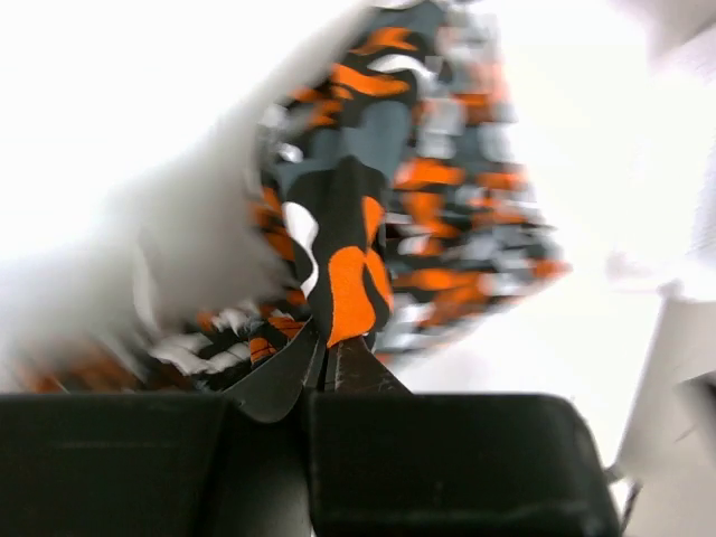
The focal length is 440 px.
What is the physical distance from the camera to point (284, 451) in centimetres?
5.0

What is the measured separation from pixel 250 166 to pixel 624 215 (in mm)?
542

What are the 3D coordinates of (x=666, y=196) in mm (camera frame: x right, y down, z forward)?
(480, -116, 658)

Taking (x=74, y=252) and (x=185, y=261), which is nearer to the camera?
(x=74, y=252)

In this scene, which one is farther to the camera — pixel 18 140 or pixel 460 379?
pixel 460 379

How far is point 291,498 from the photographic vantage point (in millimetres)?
65

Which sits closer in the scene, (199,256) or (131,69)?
(131,69)

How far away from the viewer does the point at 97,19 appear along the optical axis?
0.297 meters

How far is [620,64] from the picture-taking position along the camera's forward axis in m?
0.556

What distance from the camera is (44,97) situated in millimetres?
293

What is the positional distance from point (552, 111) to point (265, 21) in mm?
349

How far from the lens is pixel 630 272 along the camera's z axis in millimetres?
634

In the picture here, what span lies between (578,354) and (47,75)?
0.697 metres

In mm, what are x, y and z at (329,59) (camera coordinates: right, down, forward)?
(-17, -185, 380)

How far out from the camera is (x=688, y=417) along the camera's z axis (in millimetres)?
731

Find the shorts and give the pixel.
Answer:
[369,201]

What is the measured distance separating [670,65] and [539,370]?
436 mm

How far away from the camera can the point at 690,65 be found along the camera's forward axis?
1.788 ft
